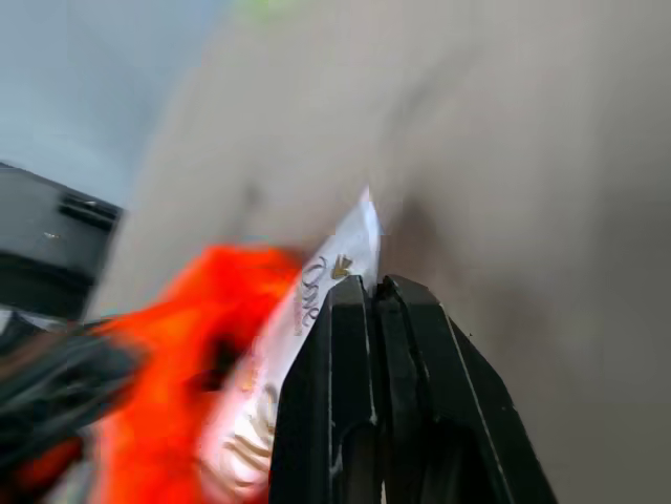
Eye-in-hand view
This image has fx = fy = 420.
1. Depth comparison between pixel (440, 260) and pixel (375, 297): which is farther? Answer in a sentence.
Pixel (440, 260) is the farther one.
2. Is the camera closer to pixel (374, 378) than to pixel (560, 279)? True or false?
True.
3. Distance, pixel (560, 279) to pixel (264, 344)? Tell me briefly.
Roughly 8.6 centimetres.
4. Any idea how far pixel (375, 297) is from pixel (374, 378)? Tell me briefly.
Around 3.1 centimetres, point to point.
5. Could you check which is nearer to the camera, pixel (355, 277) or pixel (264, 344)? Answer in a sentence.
Pixel (355, 277) is nearer the lens.
